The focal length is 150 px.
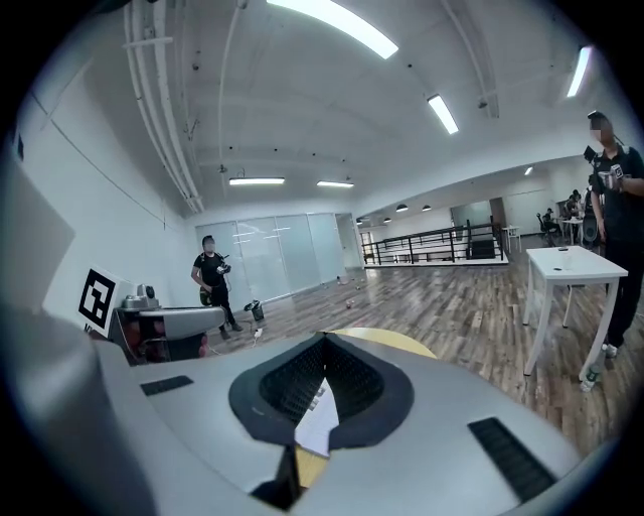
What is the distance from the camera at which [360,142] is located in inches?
132.81

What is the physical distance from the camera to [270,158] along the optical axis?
3.21 meters

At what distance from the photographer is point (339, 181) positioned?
4.02m

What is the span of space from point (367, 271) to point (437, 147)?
14.278 feet

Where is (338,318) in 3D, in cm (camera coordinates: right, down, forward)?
(20.2, 91.5, 227.8)

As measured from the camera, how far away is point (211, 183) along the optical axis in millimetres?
3222

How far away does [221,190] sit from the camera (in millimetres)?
3397

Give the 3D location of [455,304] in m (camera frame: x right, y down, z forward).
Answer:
(1.809, 0.624, 1.706)

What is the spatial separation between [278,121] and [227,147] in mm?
1305

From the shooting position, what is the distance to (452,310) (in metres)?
1.60

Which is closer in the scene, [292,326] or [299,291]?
[292,326]

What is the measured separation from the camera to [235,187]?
3.58m

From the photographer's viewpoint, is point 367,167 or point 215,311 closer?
point 215,311

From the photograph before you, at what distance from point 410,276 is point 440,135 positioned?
384.1 cm

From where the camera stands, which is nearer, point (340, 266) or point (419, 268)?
point (419, 268)

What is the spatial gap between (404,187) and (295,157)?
328.7 centimetres

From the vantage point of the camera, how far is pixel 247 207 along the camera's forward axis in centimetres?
381.2

